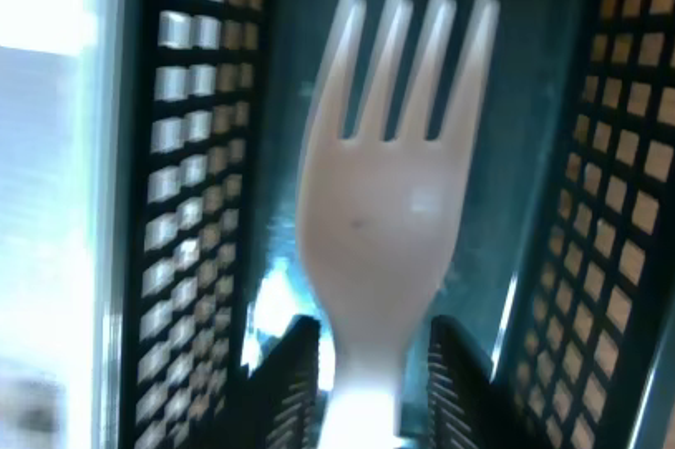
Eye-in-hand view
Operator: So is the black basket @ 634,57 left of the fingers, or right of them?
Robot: right
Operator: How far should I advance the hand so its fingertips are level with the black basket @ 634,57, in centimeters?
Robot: 7.0
